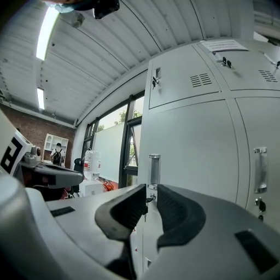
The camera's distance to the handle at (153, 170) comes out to 23.2 cm.
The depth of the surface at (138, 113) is 158.7 cm.
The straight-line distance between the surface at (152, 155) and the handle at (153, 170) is 4.6 cm.
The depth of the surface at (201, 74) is 19.8 cm.
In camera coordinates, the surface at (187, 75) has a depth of 23.6 cm.
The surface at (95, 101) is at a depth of 215.7 cm.
